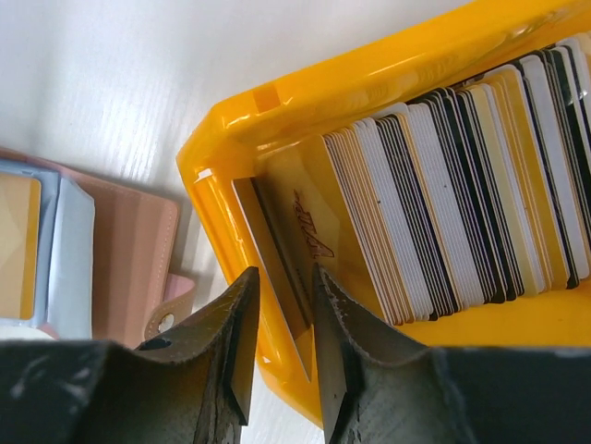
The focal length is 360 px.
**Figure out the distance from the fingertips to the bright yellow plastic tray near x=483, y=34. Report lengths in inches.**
4.1 inches.

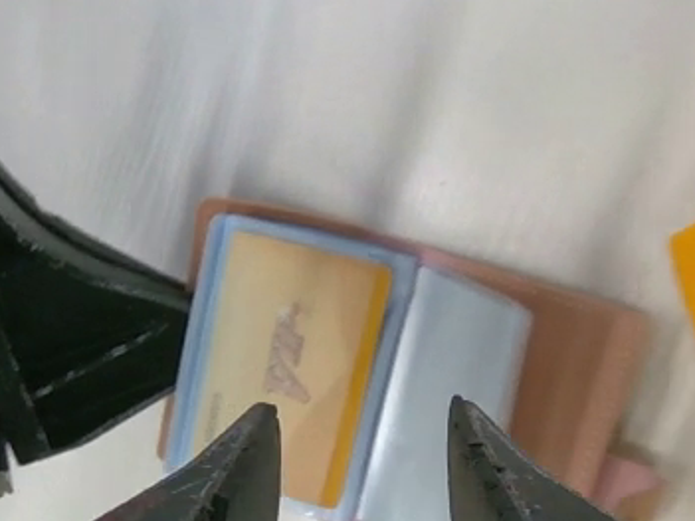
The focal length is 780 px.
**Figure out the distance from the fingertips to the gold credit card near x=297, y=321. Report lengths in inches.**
4.2 inches.

